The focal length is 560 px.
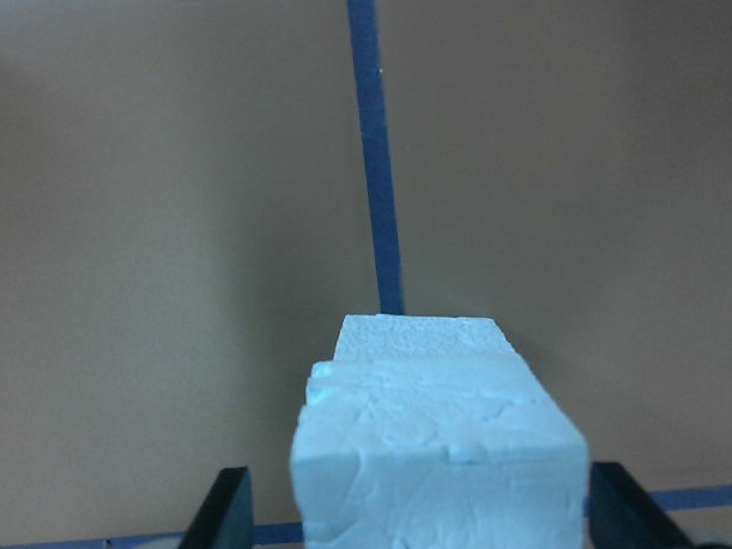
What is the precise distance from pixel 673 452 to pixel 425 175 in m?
0.152

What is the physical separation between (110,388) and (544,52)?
21.7 centimetres

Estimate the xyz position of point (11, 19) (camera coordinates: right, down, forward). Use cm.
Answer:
(-13.3, -9.5, 20.9)

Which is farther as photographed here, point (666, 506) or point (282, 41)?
point (666, 506)

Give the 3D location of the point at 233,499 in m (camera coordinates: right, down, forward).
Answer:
(-0.031, 0.052, 0.129)

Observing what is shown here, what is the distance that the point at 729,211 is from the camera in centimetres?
20.7

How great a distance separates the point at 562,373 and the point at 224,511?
0.149 meters

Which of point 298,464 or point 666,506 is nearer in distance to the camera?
point 298,464

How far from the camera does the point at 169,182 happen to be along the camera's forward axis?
0.217m

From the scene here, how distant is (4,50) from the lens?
0.212 metres

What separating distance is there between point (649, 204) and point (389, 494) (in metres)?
0.151

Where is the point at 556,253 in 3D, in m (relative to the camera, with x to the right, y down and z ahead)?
(0.073, -0.008, 0.213)

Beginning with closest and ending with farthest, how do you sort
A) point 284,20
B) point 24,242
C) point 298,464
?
point 298,464 < point 284,20 < point 24,242

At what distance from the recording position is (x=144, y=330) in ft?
0.750

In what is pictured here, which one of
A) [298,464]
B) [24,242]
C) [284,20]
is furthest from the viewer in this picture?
[24,242]

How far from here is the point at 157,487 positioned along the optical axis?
24.2 centimetres

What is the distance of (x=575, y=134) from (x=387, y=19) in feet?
0.265

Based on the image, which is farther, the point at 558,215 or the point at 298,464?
the point at 558,215

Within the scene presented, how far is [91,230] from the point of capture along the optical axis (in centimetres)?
22.2

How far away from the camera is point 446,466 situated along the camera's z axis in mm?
125

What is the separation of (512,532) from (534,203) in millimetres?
123

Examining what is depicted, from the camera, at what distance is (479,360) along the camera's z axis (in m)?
0.174

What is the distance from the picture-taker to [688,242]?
0.210m
